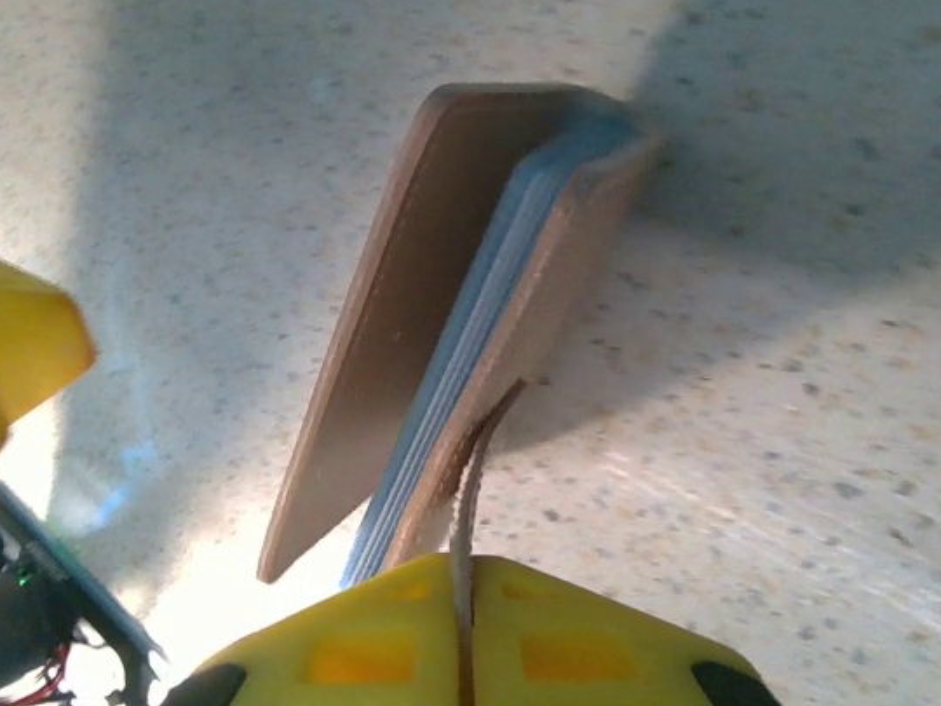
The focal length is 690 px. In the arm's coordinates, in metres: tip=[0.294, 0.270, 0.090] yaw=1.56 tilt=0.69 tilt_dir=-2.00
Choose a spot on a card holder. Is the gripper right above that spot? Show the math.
Card holder: at (474, 133)
Going straight down, the gripper lands at: (674, 434)
Error right in the picture ≈ -0.010 m
Error up in the picture ≈ 0.061 m
Picture right, in the arm's axes = (cos(yaw), sin(yaw)) = (cos(1.56), sin(1.56)) = (0.011, 1.000)
Picture up, in the arm's axes = (-sin(yaw), cos(yaw)) = (-1.000, 0.011)
Move = error right × picture right + error up × picture up = -0.010 × (0.011, 1.000) + 0.061 × (-1.000, 0.011) = (-0.061, -0.009) m
New position = tip + move = (0.294, 0.270) + (-0.061, -0.009) = (0.233, 0.261) m
Distance to move = √((-0.061)² + (-0.009)²) = 0.062 m
Lined up (within 0.02 m)? 0.062 ≥ 0.02, so no
